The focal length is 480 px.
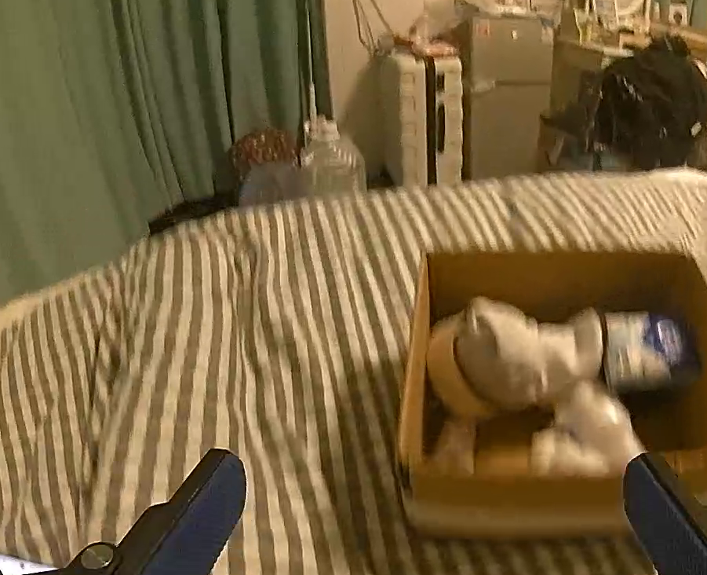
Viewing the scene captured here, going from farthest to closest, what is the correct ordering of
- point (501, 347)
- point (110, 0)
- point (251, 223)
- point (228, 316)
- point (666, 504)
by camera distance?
point (110, 0) → point (251, 223) → point (228, 316) → point (501, 347) → point (666, 504)

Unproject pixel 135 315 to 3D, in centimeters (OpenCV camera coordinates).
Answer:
(-18.9, 2.1, 38.7)

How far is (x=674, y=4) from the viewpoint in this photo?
1943mm

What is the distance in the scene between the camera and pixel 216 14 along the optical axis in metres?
1.907

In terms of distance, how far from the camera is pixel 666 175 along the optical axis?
2.556 ft

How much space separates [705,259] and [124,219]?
181.9 cm

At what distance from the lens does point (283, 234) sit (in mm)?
535

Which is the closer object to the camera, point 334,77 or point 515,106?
point 515,106

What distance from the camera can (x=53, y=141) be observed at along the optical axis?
3.731ft

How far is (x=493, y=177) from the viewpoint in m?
2.078

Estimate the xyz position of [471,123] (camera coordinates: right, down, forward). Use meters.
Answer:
(0.476, -0.697, 1.916)

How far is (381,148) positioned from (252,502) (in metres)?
2.190

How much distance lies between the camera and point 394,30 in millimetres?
2002

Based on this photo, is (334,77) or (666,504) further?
(334,77)

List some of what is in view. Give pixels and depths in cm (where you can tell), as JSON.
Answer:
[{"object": "small fridge", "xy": [508, 89], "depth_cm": 185.6}, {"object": "pale plush toy", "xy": [508, 357], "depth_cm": 29.2}, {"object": "black bag", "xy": [657, 105], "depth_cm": 116.9}, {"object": "water jug", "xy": [331, 160]}, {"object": "box", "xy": [578, 498], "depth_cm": 22.0}]

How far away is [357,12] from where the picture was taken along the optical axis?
6.392 feet

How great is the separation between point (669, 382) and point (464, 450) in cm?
15.9

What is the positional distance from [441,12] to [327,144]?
92.1 cm
